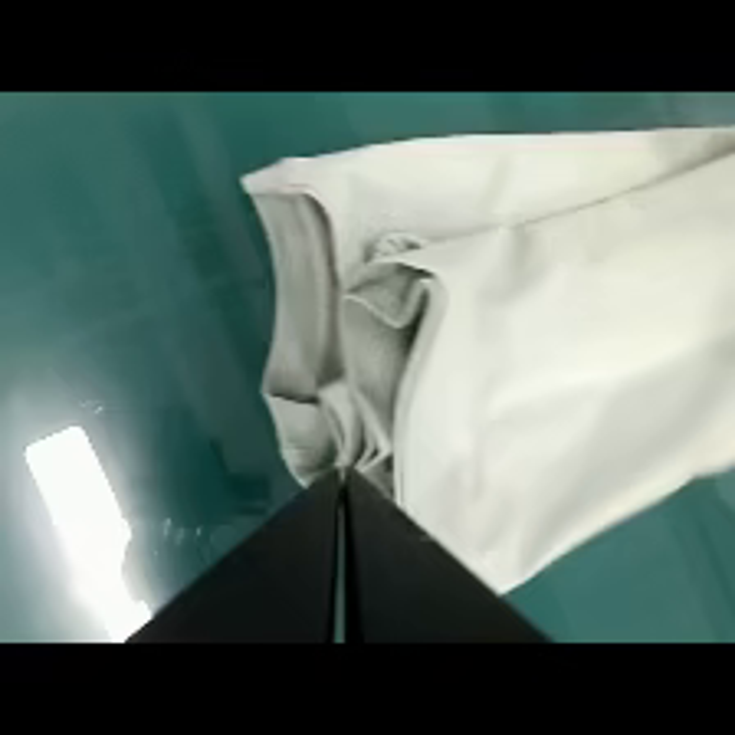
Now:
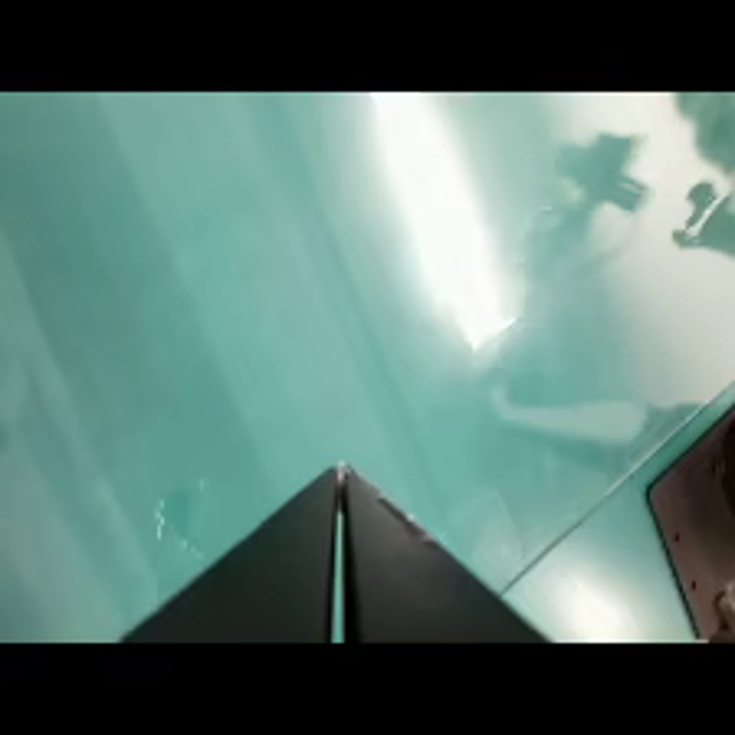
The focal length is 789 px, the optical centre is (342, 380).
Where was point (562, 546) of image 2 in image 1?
out of view
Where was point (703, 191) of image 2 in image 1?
out of view
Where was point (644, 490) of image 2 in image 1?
out of view
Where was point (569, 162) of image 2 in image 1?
out of view
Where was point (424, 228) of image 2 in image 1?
out of view
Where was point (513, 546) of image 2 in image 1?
out of view
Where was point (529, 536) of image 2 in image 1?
out of view
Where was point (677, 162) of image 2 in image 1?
out of view
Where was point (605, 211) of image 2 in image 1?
out of view
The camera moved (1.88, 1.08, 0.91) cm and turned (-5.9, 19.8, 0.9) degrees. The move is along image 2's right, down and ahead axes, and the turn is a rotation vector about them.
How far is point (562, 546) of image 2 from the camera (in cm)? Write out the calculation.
In image 1: out of view, so can't triangulate
Depth ≈ 63.7 cm
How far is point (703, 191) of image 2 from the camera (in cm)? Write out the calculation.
In image 1: out of view, so can't triangulate
Depth ≈ 75.0 cm
